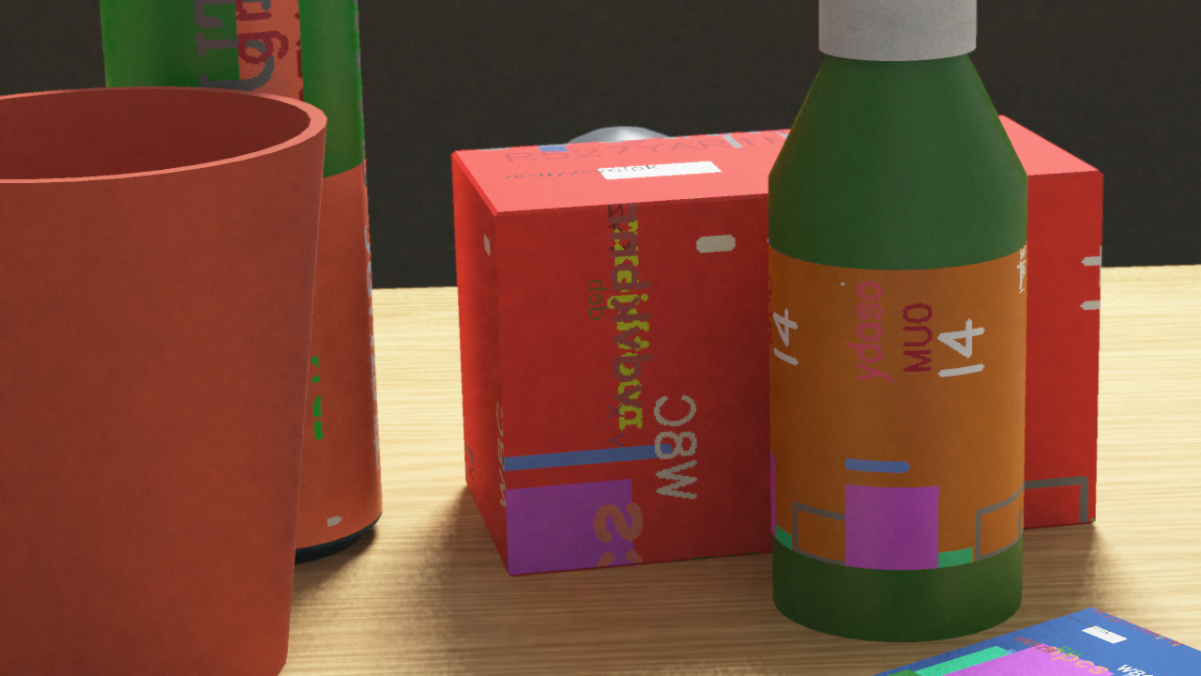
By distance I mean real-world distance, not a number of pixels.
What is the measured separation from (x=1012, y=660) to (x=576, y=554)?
0.471 ft

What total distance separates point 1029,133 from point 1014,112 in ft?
1.346

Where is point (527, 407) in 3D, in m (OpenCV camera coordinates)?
(-0.015, 0.014, 0.578)

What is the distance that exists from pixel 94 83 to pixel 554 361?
49.1cm

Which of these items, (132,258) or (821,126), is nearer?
(132,258)

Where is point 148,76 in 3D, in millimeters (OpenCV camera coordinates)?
(-91, -53, 568)

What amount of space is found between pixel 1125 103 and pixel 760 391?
48.2cm

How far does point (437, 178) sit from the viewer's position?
1.036m

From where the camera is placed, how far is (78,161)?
0.559 metres

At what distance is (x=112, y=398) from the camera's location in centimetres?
49.3

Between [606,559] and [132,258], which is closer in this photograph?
[132,258]

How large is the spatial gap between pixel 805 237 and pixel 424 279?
20.56 inches

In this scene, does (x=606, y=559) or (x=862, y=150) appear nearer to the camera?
(x=862, y=150)

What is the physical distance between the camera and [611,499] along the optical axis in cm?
58.7

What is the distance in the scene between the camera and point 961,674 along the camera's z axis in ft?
1.510

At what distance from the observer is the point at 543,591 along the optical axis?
0.579 m

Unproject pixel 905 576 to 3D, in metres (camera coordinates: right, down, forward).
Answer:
(0.059, 0.046, 0.543)

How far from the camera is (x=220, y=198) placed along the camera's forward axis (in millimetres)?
489

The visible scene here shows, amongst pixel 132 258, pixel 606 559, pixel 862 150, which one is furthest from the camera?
pixel 606 559

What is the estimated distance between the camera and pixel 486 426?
604 millimetres

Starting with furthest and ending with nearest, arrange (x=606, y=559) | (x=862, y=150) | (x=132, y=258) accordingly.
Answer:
(x=606, y=559) → (x=862, y=150) → (x=132, y=258)

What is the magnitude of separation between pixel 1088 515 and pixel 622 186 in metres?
0.125

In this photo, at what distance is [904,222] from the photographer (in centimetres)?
52.5
